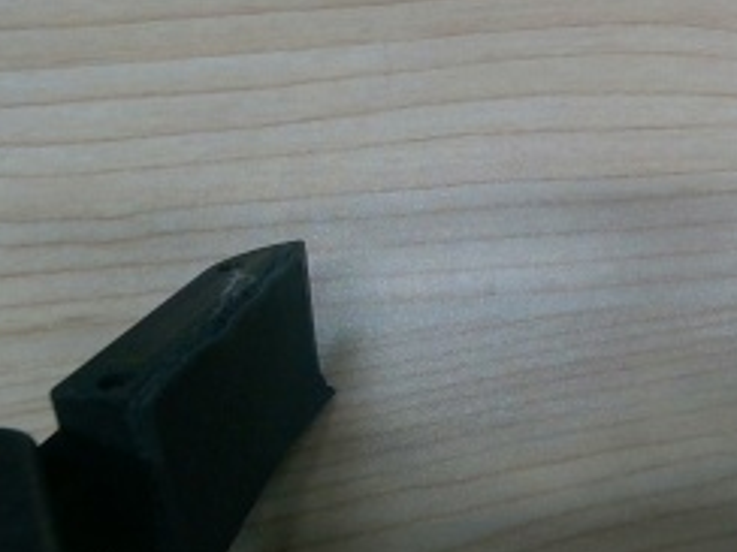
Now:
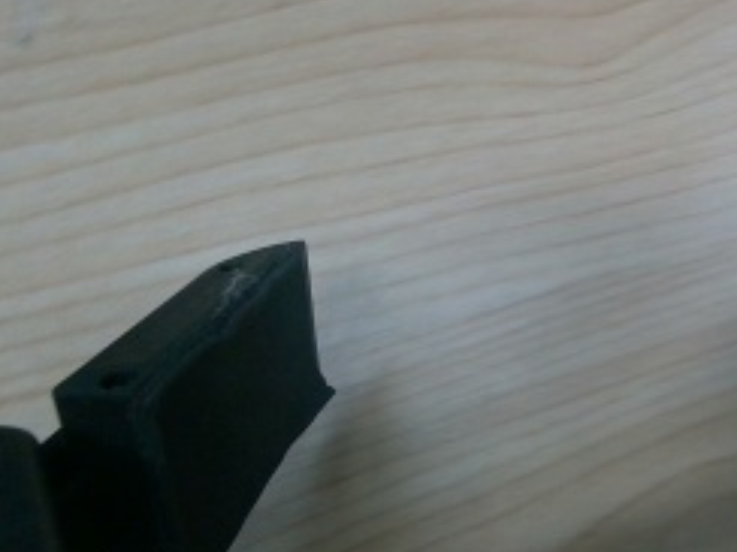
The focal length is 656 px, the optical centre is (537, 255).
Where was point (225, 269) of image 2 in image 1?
on the gripper
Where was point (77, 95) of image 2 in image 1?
[317, 8]
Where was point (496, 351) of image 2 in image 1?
out of view
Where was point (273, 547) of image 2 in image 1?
[497, 514]
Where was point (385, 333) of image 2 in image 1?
[624, 308]
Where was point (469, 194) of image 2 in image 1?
[720, 175]
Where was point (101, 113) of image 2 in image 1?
[340, 30]
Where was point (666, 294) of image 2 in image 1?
out of view
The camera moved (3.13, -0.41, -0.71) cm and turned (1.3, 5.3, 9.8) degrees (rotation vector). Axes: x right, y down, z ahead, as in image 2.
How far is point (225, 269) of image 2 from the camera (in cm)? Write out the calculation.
In image 1: it moves with the camera, so can't triangulate
Depth ≈ 8.3 cm
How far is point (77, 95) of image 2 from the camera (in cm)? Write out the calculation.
In image 1: (317, 8)
Lens distortion: small
Corrected for the turn = (317, 8) rotated by (-1.3, -5.3, -9.8) degrees = (210, 63)
Parallax in x = 210 - 77 = 133 px
Pixels from centre = 210 - 537 = -327 px
Depth = (focal length × move right - pixels from centre × move ahead) / parallax = (656 × 3.13 - (-327) × (-0.71)) / 133 = (2053.28 - 232.17) / 133 = 1821.11 / 133 = 13.7 cm
